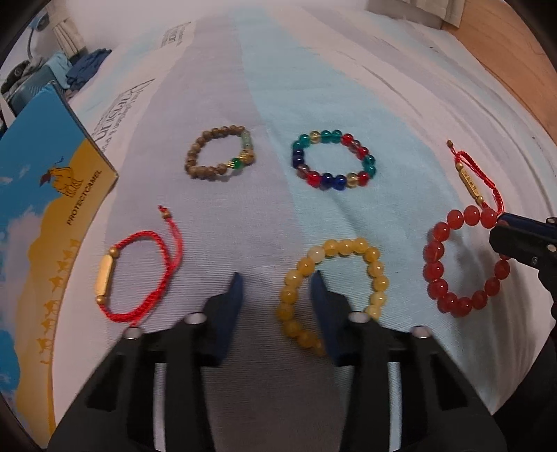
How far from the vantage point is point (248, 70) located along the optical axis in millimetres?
253

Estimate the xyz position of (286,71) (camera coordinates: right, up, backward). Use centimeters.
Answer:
(1.5, 22.4, -24.5)

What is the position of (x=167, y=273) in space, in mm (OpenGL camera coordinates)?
(-65, -27, -114)

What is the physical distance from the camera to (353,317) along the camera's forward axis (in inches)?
3.01

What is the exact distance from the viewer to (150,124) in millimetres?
199

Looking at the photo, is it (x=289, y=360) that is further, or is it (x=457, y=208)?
(x=457, y=208)

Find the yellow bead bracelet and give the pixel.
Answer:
[369,255]

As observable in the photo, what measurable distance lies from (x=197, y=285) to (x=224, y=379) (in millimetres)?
56

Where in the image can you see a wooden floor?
(504, 52)

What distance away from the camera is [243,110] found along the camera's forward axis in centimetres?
19.2

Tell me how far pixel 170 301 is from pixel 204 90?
25.5 centimetres

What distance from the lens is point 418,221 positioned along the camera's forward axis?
12.8 centimetres

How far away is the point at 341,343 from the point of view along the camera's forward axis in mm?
68

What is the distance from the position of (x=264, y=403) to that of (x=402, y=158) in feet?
0.664

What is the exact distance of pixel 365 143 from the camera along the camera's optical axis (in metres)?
0.162

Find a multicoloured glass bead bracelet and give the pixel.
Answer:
(334, 160)

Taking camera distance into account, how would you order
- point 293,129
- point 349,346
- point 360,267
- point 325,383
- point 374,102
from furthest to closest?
point 374,102 → point 293,129 → point 360,267 → point 325,383 → point 349,346

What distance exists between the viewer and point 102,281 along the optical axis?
106 mm

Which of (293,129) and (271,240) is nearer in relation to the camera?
(271,240)

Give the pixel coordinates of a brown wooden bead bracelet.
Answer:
(208, 153)

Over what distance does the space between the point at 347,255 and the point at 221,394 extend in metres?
0.109
